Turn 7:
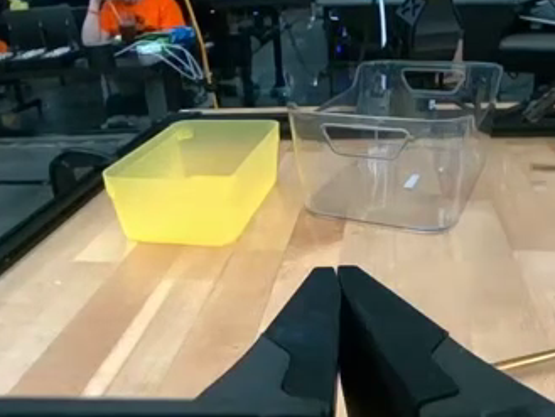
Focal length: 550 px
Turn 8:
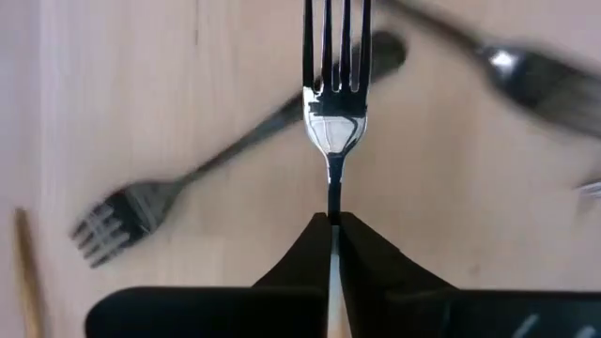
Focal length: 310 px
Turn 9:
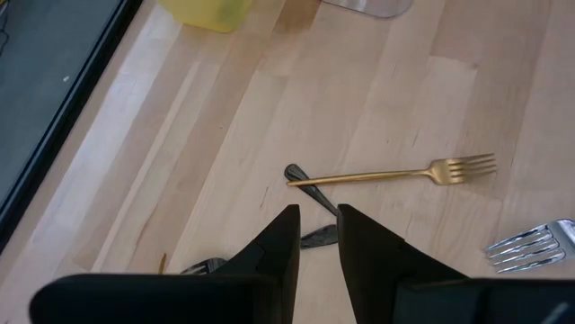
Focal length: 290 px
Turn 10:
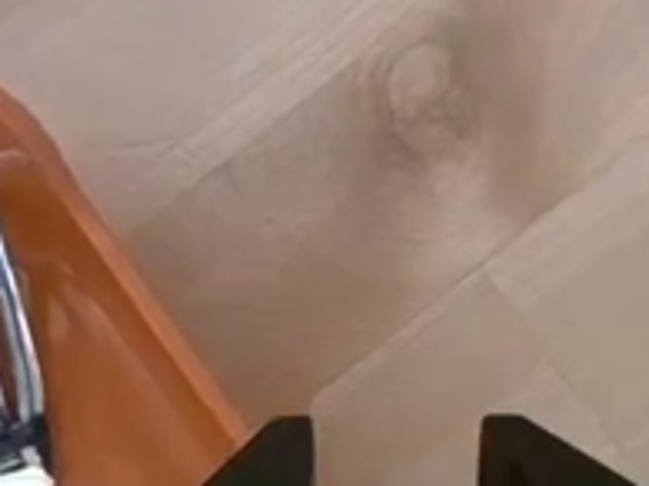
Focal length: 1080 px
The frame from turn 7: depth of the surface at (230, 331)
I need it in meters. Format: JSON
{"answer_m": 0.383}
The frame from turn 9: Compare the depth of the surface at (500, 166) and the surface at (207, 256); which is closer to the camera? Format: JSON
{"answer": "surface at (500, 166)"}
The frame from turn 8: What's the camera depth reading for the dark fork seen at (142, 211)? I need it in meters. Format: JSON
{"answer_m": 0.128}
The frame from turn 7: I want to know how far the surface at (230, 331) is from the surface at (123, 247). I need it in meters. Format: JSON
{"answer_m": 0.175}
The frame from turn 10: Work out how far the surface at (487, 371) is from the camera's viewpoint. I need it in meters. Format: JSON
{"answer_m": 0.212}
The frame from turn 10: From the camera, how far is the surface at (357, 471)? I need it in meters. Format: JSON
{"answer_m": 0.210}
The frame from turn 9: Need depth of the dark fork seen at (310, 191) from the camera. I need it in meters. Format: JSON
{"answer_m": 0.295}
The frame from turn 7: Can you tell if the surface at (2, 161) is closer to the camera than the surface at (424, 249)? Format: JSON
{"answer": false}
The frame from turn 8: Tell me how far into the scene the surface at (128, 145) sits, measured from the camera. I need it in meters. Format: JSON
{"answer_m": 0.139}
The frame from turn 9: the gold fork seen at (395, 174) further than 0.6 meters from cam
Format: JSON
{"answer": false}
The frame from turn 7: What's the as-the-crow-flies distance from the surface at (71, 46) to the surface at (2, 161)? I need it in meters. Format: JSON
{"answer_m": 1.627}
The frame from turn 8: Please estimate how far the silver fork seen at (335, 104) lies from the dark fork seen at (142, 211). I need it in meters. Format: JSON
{"answer_m": 0.092}
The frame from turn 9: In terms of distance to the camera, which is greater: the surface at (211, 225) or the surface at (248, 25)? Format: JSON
{"answer": "surface at (248, 25)"}
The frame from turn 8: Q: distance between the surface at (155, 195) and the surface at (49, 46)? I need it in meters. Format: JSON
{"answer_m": 0.087}
